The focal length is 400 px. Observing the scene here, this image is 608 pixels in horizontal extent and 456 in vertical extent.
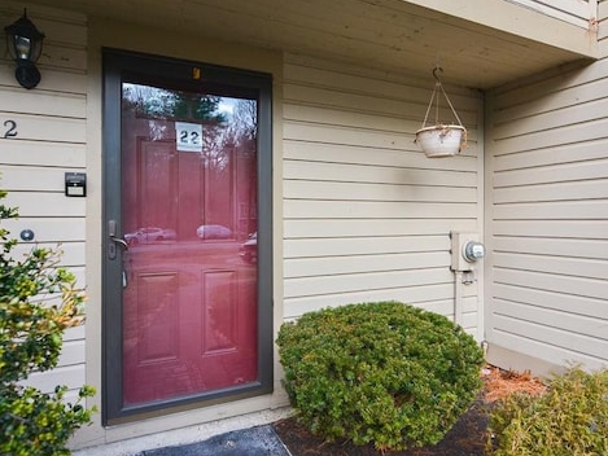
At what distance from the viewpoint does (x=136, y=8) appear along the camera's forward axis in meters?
2.24

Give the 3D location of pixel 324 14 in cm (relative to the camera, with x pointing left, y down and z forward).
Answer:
(-12, -122, 226)

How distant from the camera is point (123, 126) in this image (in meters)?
2.45

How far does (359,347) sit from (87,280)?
1546 millimetres

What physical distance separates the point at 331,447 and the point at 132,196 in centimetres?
186

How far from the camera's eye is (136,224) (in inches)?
97.7

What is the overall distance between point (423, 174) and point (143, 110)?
2111 millimetres

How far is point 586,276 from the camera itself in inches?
108

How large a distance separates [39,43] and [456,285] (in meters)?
3.31

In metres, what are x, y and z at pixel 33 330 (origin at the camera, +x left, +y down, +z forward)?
(0.82, 0.31, 1.29)

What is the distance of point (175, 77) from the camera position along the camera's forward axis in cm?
249

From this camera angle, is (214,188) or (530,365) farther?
(530,365)

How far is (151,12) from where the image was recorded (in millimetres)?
2269

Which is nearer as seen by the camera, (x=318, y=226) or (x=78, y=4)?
(x=78, y=4)

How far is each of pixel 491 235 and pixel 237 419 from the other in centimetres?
254

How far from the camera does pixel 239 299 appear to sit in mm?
2750

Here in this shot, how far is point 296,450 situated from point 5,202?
2035 mm

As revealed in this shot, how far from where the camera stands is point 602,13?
261 cm

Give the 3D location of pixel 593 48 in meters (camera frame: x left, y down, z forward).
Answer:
(-2.02, -1.25, 2.63)

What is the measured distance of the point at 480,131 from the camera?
354 centimetres

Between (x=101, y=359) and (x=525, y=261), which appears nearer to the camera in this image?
(x=101, y=359)
